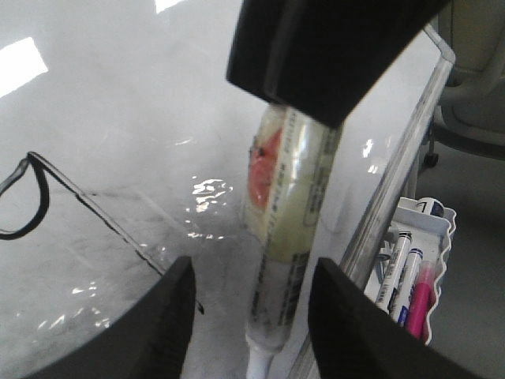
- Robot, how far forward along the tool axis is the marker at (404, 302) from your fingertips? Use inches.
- 9.1 in along the approach axis.
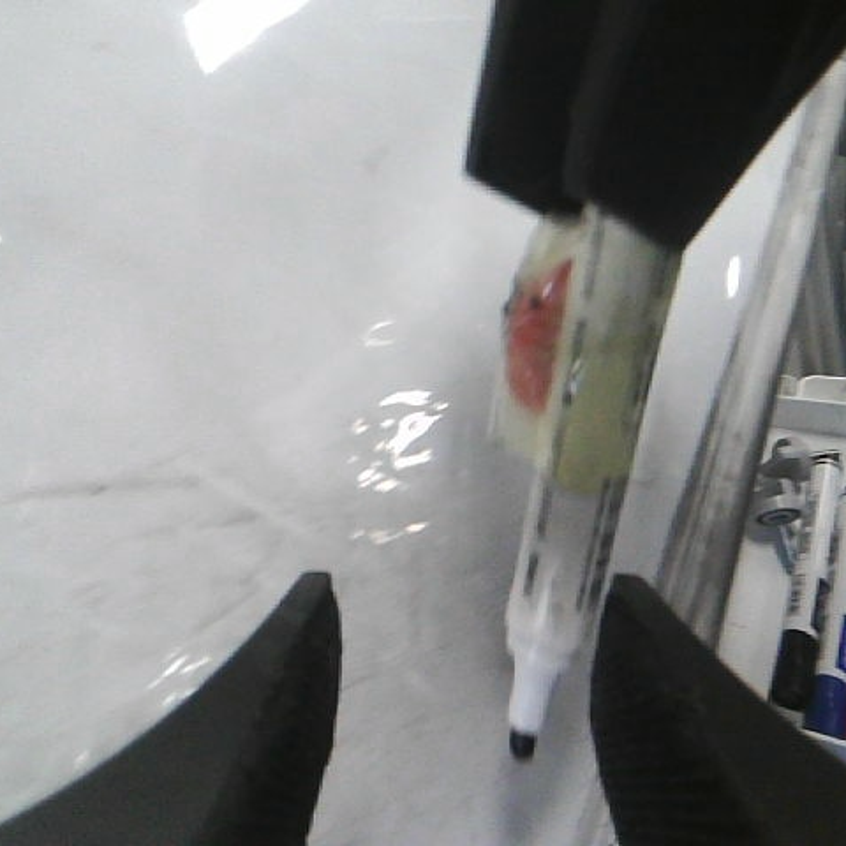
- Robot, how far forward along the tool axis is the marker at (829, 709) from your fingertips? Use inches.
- 7.9 in along the approach axis.
